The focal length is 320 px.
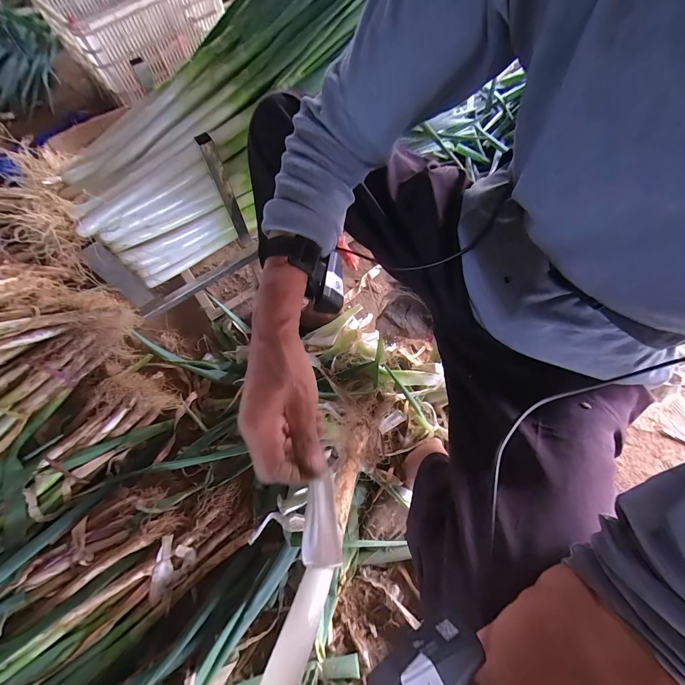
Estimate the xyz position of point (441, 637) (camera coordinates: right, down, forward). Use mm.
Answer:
(62, 185, 199)

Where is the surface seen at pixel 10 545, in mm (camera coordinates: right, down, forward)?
(-661, 405, 631)

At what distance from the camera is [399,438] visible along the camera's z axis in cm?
69.9

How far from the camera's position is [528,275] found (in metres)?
0.352

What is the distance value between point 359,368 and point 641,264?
0.520 m

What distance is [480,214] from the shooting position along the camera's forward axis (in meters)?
0.393

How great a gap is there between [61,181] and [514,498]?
0.852 metres

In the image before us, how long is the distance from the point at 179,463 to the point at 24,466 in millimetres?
308

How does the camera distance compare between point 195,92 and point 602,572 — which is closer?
point 602,572

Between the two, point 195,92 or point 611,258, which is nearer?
point 611,258

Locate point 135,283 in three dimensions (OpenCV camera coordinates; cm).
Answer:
(-42.2, -12.0, 64.5)

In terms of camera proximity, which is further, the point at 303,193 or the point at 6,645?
the point at 6,645

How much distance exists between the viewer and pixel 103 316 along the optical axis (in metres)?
0.786

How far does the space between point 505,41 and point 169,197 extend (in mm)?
543

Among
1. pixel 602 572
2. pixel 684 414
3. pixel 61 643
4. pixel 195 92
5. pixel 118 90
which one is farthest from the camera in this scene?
pixel 118 90

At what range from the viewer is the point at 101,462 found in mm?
733

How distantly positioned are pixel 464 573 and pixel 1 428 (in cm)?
93.1

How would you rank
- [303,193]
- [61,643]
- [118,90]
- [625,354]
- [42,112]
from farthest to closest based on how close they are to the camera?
[42,112]
[118,90]
[61,643]
[625,354]
[303,193]

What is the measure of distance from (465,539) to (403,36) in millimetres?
424

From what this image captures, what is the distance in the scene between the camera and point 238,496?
0.709 meters

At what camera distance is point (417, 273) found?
0.481 m

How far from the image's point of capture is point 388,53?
24.1 cm

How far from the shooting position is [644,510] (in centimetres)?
23.0
